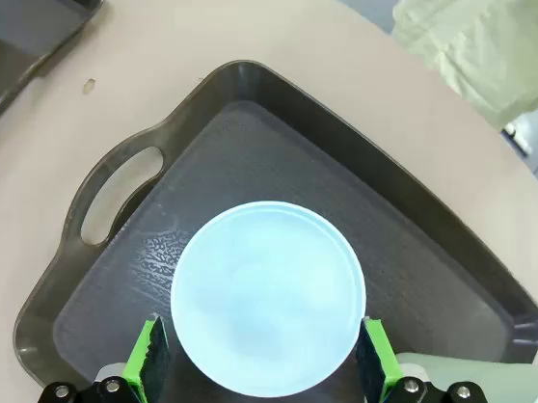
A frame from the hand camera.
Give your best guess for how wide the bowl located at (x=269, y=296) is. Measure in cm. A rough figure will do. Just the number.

11

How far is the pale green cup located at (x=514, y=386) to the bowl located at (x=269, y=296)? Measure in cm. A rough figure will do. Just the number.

14

